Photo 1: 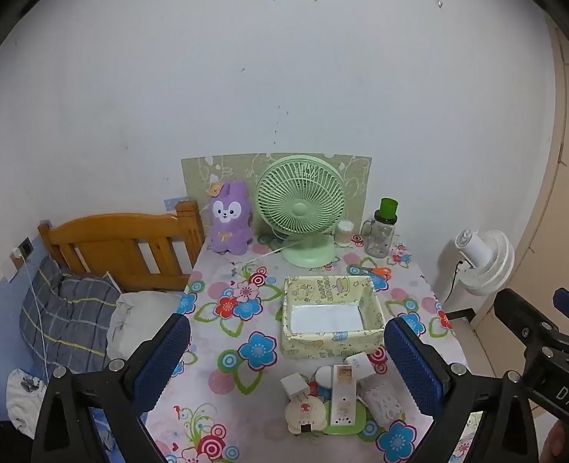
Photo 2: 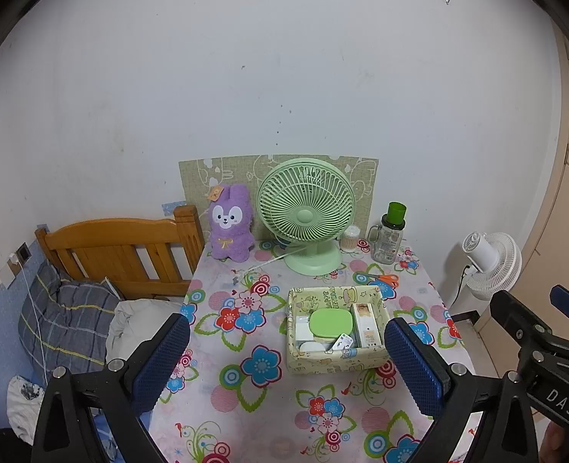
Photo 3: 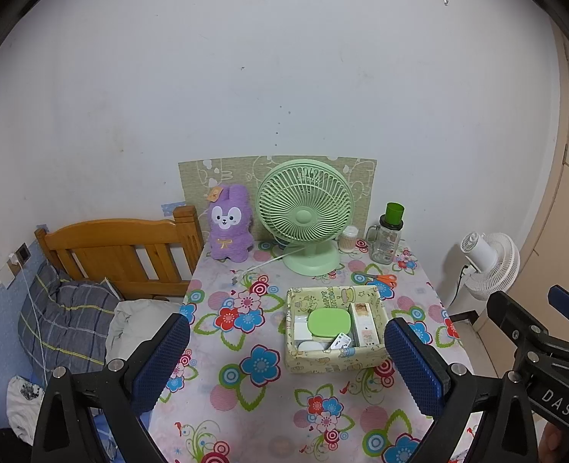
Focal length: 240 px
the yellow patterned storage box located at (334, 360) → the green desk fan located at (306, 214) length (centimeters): 29
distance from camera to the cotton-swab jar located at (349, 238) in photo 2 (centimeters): 70
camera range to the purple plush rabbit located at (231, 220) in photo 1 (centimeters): 67
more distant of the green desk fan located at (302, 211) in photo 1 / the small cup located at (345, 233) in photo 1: small cup
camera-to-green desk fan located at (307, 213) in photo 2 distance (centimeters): 48
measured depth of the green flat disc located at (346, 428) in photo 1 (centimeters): 29
